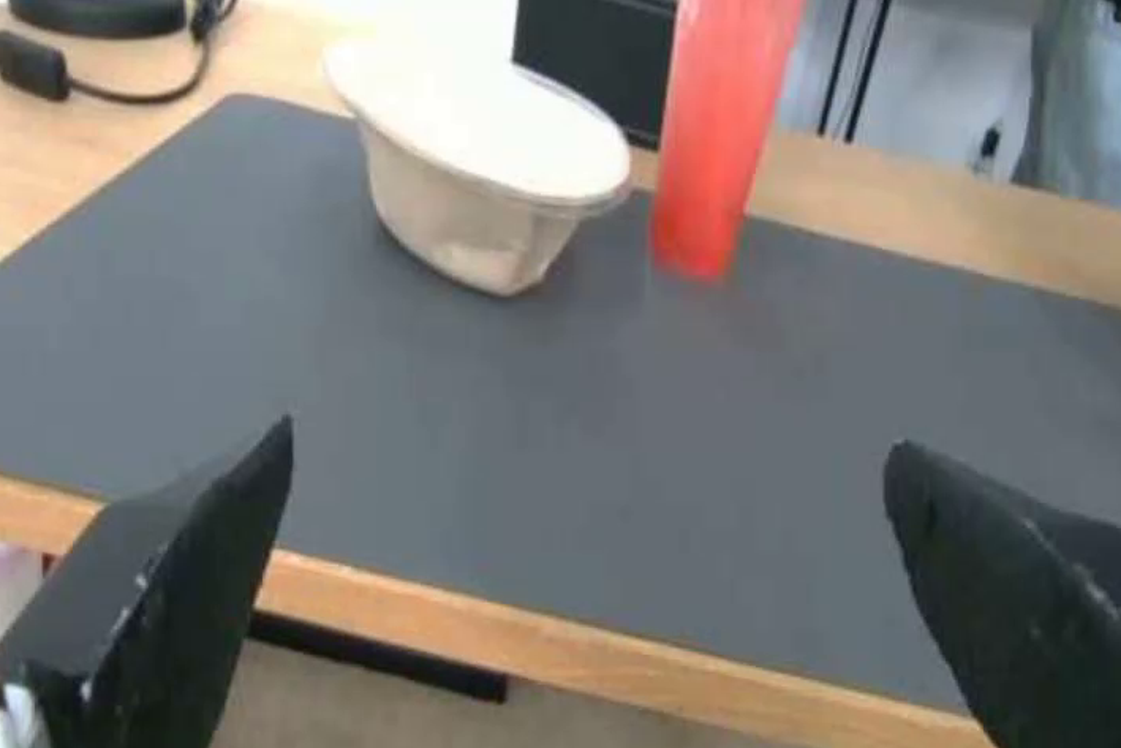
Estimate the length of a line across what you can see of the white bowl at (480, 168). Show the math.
Physical size ≈ 13.0 cm
Edge pixels: (342, 99), (582, 219)
Size in the image = √((582 - 342)² + (219 - 99)²) = 268 px
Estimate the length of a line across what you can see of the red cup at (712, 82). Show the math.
Physical size ≈ 6.3 cm
Edge pixels: (670, 71), (776, 99)
Size in the image = √((776 - 670)² + (99 - 71)²) = 110 px
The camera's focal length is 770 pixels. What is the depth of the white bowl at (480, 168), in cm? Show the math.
Distance = focal length · physical size / size in the image = 770 · 13.0 / 268 = 37.4 cm
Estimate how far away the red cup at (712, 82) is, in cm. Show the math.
Distance = focal length · physical size / size in the image = 770 · 6.3 / 110 = 44.1 cm
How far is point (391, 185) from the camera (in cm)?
40.8
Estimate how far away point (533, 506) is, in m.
0.319
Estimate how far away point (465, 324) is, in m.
0.405
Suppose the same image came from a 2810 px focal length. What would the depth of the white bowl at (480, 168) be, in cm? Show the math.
Distance = focal length · physical size / size in the image = 2810 · 13.0 / 268 = 136.3 cm
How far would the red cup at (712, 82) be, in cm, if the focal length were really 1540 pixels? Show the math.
Distance = focal length · physical size / size in the image = 1540 · 6.3 / 110 = 88.2 cm
